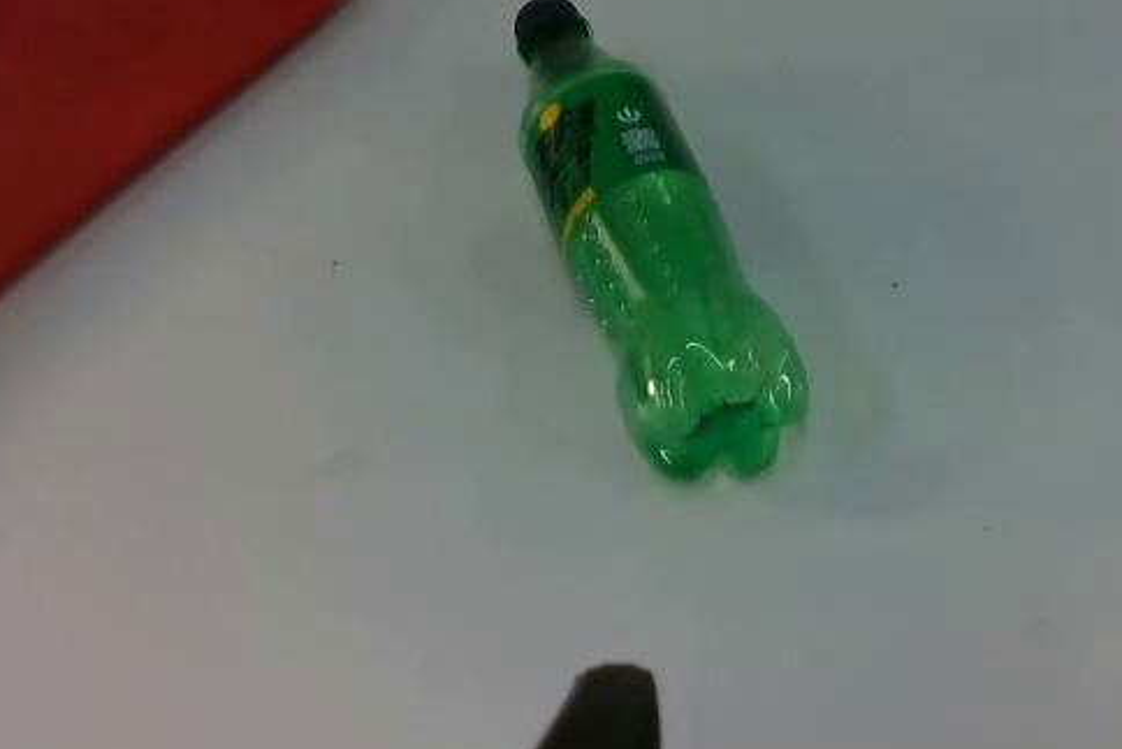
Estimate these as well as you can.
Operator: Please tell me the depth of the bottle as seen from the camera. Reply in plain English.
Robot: Depth: 17.6 inches.
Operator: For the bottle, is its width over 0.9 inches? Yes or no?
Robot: yes
